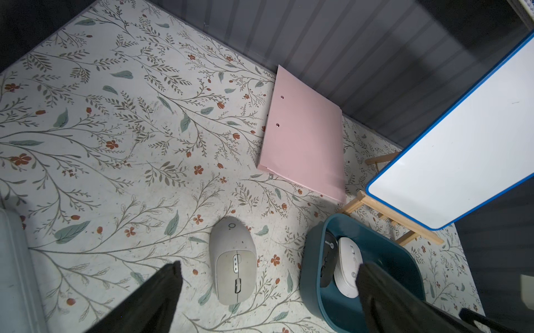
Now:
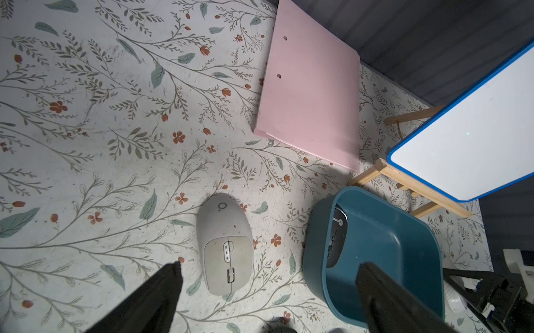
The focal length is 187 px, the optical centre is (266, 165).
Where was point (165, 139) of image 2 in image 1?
[188, 171]
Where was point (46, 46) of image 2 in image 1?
[109, 102]
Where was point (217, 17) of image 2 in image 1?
[230, 81]
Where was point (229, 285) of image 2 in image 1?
[235, 295]
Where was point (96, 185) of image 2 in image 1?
[133, 205]
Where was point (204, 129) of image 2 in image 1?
[218, 164]
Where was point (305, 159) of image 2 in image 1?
[299, 191]
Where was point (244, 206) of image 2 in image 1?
[249, 228]
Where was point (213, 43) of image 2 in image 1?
[227, 100]
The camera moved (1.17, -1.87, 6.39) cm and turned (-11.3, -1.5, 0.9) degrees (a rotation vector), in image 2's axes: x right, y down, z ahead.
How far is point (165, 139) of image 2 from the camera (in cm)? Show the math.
In image 1: (188, 171)
Lens distortion: small
Corrected for the turn = (188, 171) rotated by (11.3, 1.5, -0.9) degrees = (193, 135)
Disparity in x = 193 - 165 = 28 px
Pixels from centre = 193 - 266 = -73 px
Depth = (focal length * move right - pixels from centre * move ahead) / disparity = (187 * 1.17 - (-73) * 6.39) / 28 = (218.79 - (-466.47)) / 28 = 685.26 / 28 = 24.5 cm
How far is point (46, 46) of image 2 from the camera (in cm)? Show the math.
In image 1: (109, 102)
Lens distortion: small, but non-square pixels can throw off triangulation
Estimated depth ~ 22.3 cm
